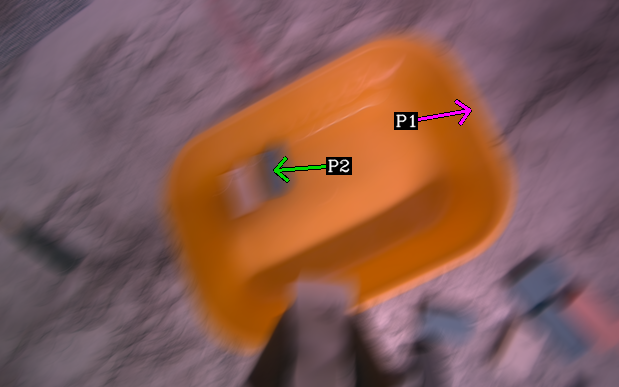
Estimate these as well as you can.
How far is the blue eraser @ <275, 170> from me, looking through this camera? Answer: 21.4cm
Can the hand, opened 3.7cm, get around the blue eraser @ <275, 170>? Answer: Yes
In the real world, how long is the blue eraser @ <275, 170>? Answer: 4.5cm
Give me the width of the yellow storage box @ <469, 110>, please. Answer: 16.3cm
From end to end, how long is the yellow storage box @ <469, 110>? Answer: 24.0cm
